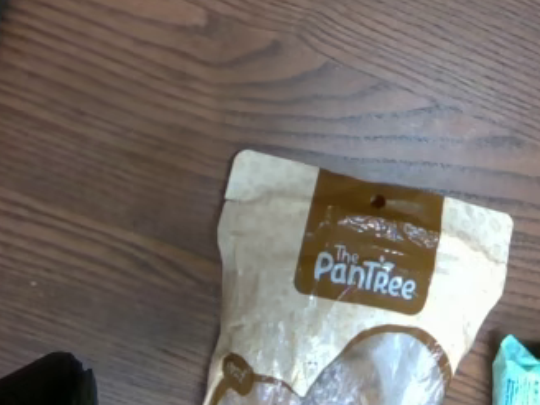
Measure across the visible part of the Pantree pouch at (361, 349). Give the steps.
Real size ≈ 12.8 cm
Endpoints: (220, 323), (455, 367)
Size in pixels = √((455 − 220)² + (367 − 323)²) = 239 px
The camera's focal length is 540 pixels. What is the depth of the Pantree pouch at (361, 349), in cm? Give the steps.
Depth = focal length × real size / size in pixels = 540 × 12.8 / 239 = 28.9 cm
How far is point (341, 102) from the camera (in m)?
0.292
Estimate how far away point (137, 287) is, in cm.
28.5
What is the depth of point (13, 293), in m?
0.277
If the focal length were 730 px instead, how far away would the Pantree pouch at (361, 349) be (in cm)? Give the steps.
Depth = focal length × real size / size in pixels = 730 × 12.8 / 239 = 39.1 cm
